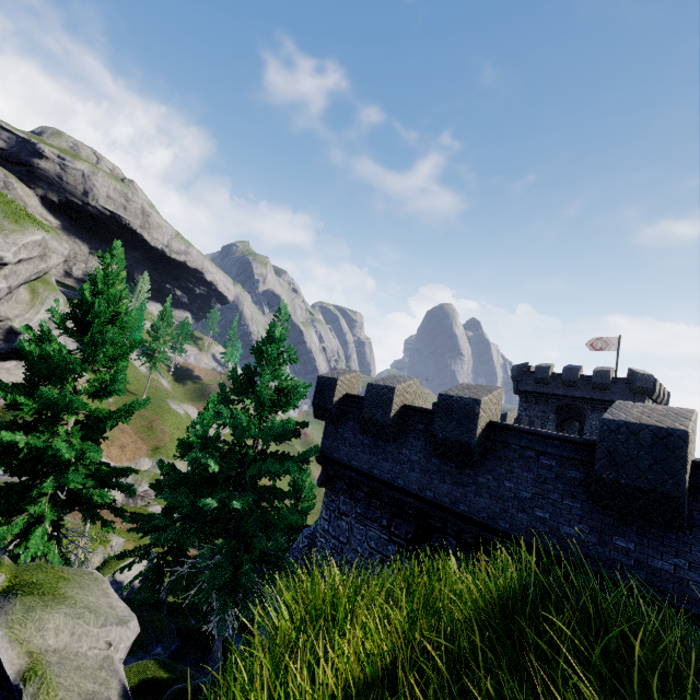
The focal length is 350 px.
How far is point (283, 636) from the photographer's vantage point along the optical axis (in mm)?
2984

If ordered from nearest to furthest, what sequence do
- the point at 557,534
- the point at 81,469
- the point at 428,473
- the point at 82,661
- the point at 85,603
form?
the point at 82,661, the point at 85,603, the point at 557,534, the point at 428,473, the point at 81,469

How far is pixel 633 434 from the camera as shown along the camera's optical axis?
269 inches

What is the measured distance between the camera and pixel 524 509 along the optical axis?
27.6ft

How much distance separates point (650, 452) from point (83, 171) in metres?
86.3

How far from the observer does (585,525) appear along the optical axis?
24.5 feet

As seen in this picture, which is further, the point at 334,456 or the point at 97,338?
the point at 334,456

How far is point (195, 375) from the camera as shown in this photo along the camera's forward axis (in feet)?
261

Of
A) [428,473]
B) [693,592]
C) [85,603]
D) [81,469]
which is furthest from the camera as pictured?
[81,469]

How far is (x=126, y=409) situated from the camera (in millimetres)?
12023

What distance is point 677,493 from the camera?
621cm

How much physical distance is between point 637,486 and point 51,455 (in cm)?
1421

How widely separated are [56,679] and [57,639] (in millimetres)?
482

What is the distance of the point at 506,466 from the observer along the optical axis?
29.2 ft

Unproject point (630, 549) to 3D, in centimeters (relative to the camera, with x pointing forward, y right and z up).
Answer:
(688, 551, -392)

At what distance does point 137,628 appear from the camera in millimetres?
4785

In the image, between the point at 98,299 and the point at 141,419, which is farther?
the point at 141,419

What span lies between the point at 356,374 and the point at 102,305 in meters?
9.21

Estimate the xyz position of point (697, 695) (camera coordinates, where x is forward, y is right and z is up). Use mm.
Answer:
(1769, 1755, -1744)

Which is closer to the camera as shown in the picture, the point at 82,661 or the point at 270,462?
the point at 82,661

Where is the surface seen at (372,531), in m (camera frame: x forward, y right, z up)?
(12.13, 0.78, -6.27)

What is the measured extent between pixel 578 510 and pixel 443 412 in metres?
3.71

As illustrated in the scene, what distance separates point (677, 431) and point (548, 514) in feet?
10.3
